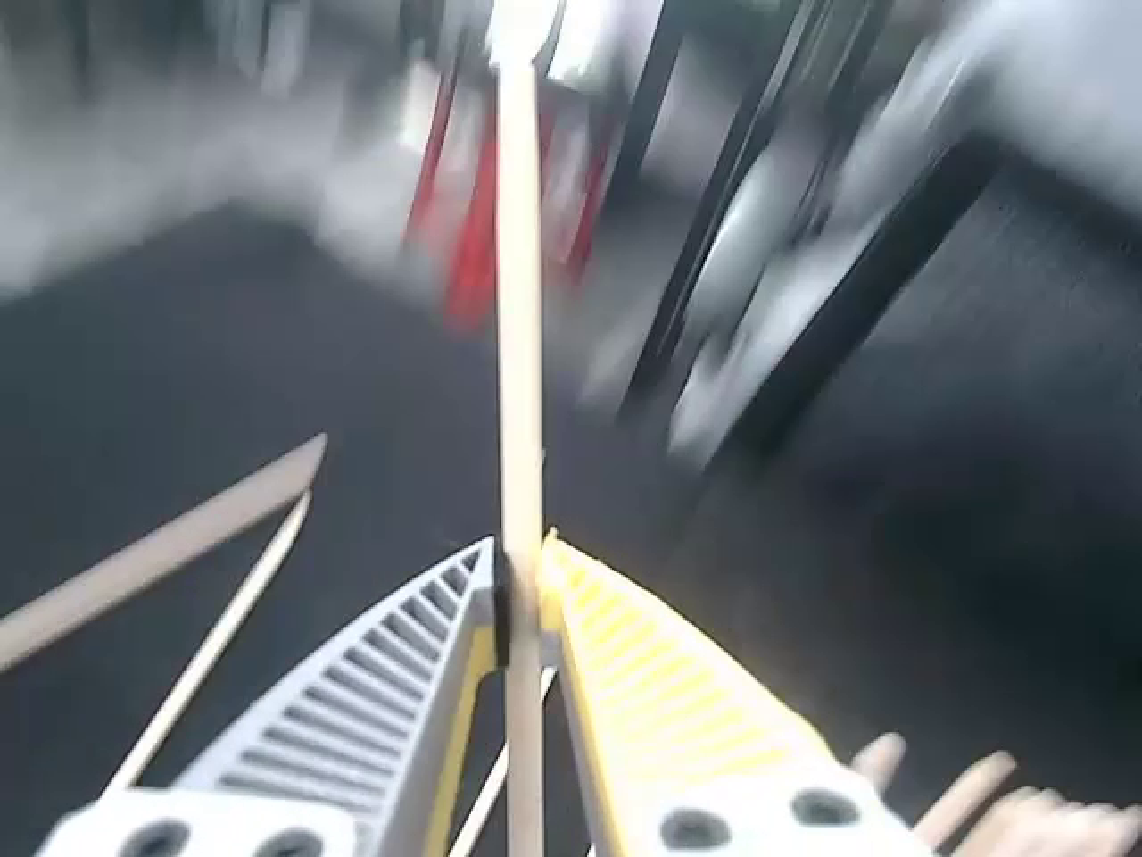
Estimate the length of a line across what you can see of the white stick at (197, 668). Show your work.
Actual size: about 14.8 cm
Edges: (116, 790), (309, 503)
Apparent size = sqrt((309 - 116)^2 + (790 - 503)^2) = 346 px
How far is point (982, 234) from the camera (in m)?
0.428
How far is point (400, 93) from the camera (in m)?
2.169
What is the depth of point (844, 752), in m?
0.394
